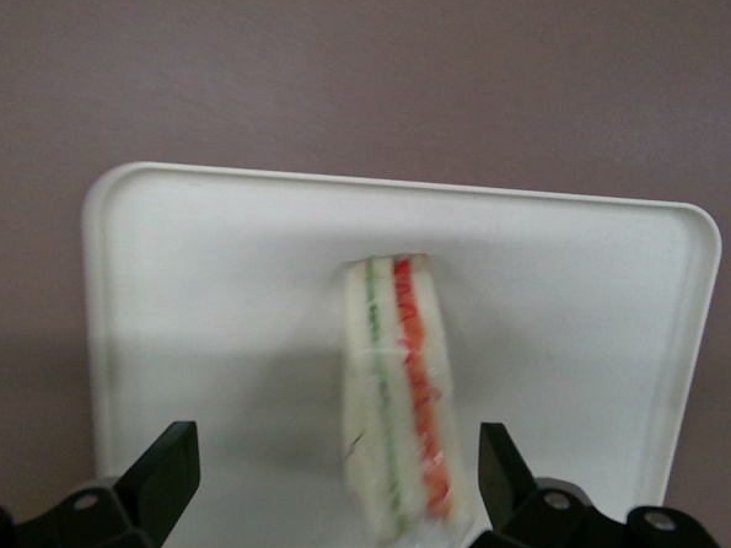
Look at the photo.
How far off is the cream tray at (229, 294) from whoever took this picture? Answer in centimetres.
Approximately 28.6 cm.
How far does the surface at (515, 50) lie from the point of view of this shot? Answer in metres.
Approximately 0.273 m.
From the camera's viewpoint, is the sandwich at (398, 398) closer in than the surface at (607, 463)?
Yes.
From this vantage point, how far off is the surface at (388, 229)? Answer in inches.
Approximately 11.3 in.
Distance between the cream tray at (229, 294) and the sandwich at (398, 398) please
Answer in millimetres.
Approximately 122 mm.
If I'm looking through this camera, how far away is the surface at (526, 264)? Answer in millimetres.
Approximately 300 mm.
